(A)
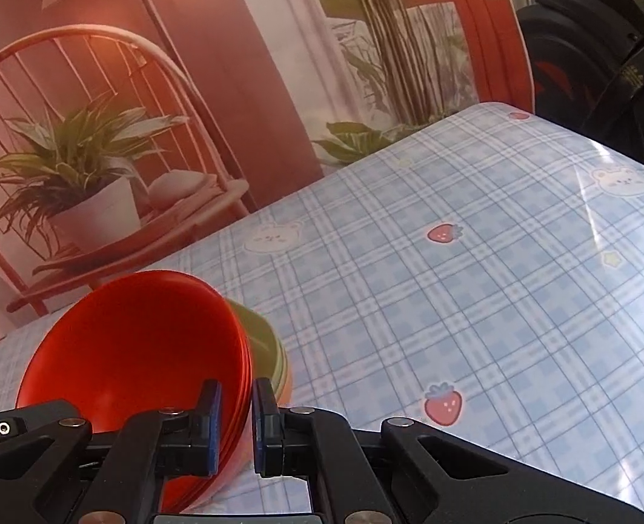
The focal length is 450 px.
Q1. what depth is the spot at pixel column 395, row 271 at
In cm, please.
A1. 38.4

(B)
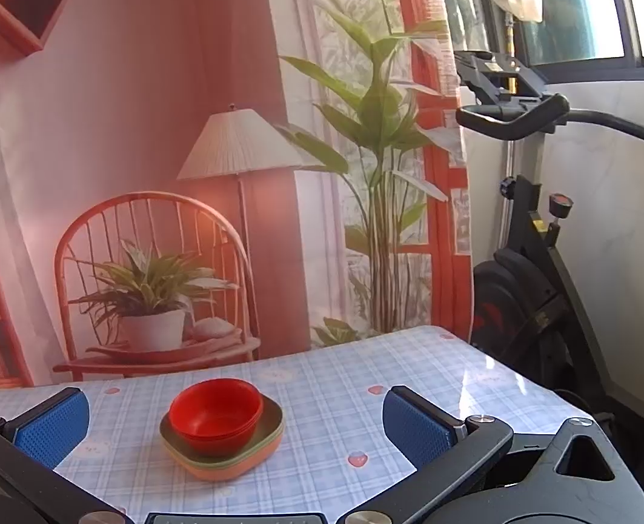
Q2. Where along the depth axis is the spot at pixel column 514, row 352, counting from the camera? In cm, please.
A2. 102.6

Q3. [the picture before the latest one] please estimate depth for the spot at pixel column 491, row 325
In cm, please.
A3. 31.1

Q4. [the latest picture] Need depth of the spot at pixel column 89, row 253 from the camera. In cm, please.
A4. 85.8

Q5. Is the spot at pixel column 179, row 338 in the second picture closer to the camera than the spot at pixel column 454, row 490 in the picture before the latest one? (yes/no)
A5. No.

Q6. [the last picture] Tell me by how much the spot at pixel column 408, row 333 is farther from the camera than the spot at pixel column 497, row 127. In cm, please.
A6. 16.2

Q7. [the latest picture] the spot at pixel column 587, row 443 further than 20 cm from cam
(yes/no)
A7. No.

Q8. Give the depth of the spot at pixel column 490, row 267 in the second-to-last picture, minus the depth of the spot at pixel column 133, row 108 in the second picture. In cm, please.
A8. -45.5

